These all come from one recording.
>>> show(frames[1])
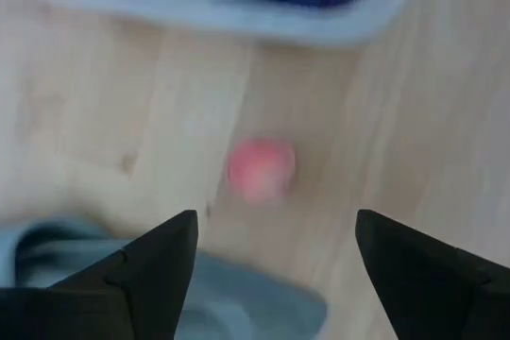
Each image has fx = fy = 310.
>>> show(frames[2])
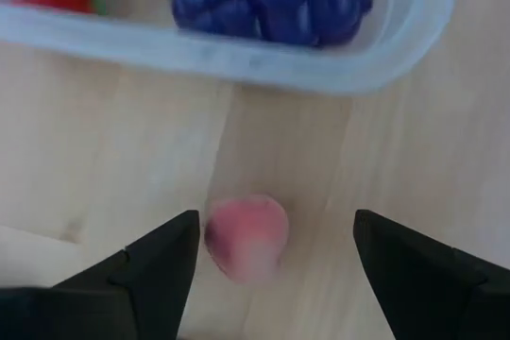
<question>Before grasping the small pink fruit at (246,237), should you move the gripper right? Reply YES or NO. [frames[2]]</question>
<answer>NO</answer>
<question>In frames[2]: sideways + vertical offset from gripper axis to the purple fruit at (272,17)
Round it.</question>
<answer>Jog 0 in to the left and 3 in up.</answer>
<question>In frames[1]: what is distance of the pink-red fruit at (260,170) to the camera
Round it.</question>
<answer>Approximately 5 in.</answer>
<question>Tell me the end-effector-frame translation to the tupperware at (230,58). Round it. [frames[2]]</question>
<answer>1 in to the left, 2 in up and 1 in back.</answer>
